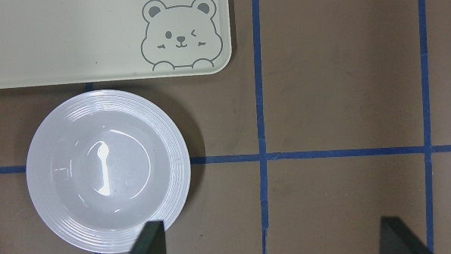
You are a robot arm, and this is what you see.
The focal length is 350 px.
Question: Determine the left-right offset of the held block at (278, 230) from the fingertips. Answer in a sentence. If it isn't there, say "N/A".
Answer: N/A

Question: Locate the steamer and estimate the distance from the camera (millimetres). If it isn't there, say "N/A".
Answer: N/A

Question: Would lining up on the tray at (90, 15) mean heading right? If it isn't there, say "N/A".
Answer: No.

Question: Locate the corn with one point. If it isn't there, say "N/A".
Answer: N/A

